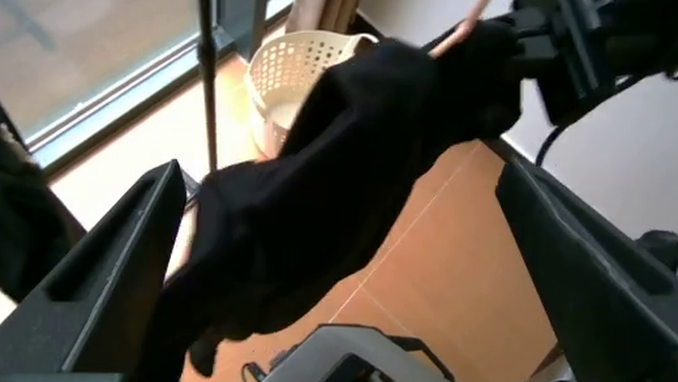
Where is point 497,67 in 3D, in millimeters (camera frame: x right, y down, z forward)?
(118, -93, 321)

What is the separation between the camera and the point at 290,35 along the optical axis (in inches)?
52.09

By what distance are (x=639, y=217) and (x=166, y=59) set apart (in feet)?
5.74

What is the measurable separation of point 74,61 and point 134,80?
220mm

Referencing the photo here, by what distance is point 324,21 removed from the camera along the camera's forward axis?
4.851 ft

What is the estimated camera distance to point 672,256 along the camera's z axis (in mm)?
538

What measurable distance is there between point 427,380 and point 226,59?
1.30m

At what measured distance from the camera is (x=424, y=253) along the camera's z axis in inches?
58.70

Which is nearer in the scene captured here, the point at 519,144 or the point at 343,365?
the point at 343,365

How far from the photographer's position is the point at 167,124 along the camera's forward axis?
56.84 inches

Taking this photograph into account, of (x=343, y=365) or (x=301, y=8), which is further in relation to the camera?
(x=301, y=8)

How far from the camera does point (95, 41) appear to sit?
47.58 inches

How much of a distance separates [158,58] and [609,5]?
57.36 inches

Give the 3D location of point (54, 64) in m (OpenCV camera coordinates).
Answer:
(-0.825, -0.367, 1.161)

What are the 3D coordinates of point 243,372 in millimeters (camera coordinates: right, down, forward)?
(-275, 518, 1186)

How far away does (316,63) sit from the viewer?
1.45 metres

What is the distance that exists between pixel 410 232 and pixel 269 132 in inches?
24.09

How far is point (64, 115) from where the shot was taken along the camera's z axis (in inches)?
51.28

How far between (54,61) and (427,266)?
1.33m

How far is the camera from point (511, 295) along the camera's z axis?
59.32 inches

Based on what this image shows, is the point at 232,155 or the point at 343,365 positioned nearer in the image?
the point at 343,365
